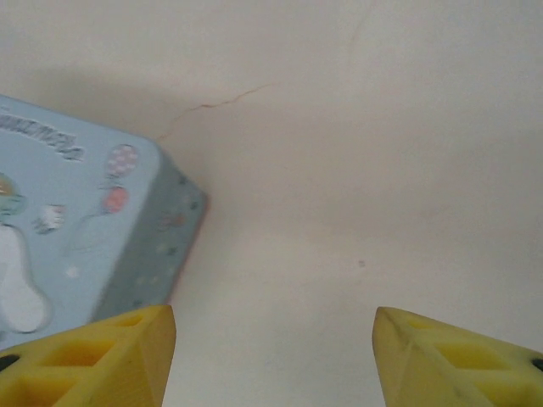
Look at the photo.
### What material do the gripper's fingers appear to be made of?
The gripper's fingers appear to be made of yellow plastic.

### Which is farther from the spot the photo was taken from, the spot at (208, 127) or the spot at (93, 240)?
The spot at (208, 127).

### Which has the larger distance to the camera, the spot at (121, 98) or the light-blue tin seen at (72, 220)?
The spot at (121, 98).

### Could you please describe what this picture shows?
The picture shows a light-blue box with raised decorations, including balloons, partly in view at the left on a pale, cracked surface, with two yellow gripper fingers at the bottom corners.

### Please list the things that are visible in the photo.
Light-blue decorated box, pale surface, yellow gripper fingers

### closest to cam between the spot at (287, 64) and the spot at (225, 349)?
The spot at (225, 349).

